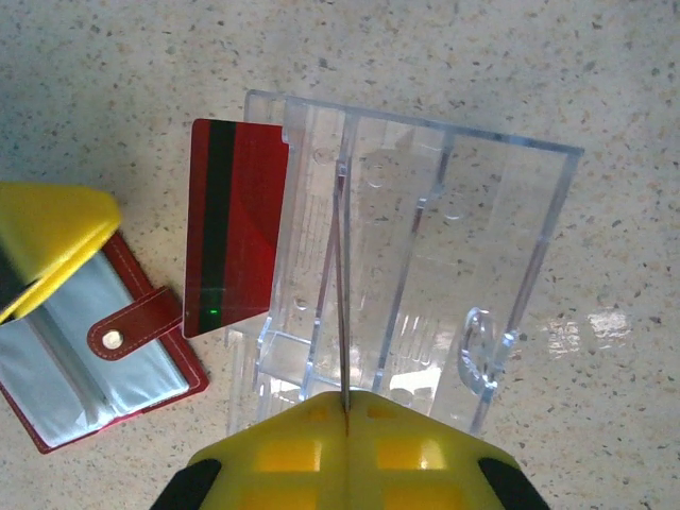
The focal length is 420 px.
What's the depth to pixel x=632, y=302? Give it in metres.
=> ~0.166 metres
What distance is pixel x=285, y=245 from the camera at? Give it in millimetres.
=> ~191 millimetres
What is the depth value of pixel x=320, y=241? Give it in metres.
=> ~0.191 metres
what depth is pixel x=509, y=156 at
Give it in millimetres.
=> ~162 millimetres
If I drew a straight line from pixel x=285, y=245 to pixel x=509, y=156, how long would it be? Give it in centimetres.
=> ~10.2 centimetres
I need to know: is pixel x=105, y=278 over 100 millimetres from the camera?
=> yes
